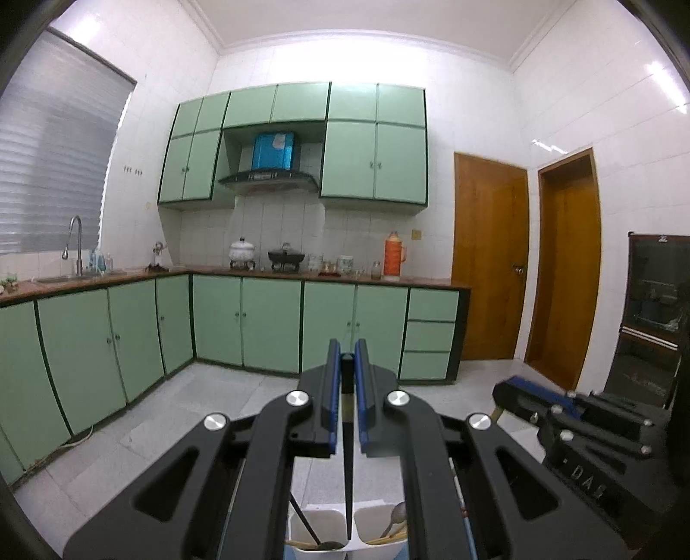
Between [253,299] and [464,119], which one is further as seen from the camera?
[464,119]

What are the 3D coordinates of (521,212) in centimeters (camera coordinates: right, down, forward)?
(178.4, -71.6, 221.3)

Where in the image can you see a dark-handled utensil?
(308, 528)

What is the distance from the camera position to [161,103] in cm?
155.6

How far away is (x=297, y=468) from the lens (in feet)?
3.185

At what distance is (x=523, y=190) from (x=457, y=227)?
0.940 m

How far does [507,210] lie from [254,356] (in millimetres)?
2658

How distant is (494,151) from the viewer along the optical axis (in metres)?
2.155

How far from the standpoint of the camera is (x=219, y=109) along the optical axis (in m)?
1.778

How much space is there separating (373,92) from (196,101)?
165.9 cm

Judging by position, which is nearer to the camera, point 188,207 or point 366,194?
point 366,194

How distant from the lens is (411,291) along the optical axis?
70.01 inches

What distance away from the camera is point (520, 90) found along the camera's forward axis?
201.0 centimetres

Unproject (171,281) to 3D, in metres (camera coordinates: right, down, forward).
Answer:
(-1.252, -0.008, 1.601)

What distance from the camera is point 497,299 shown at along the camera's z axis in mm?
2315

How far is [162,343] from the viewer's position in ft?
4.844

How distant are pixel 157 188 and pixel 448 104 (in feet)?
9.654

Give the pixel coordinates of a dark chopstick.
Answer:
(347, 474)
